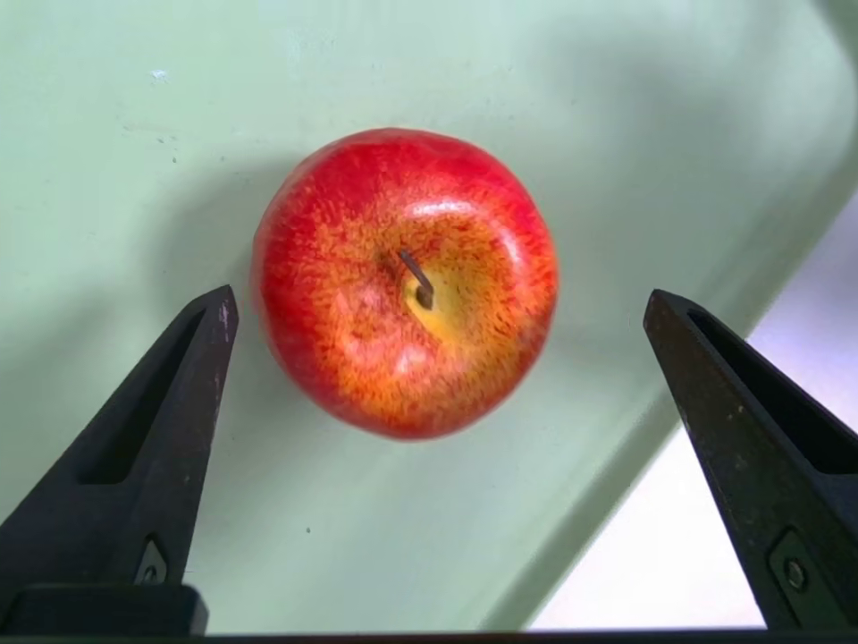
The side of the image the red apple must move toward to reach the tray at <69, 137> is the left.
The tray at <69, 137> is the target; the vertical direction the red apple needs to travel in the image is up.
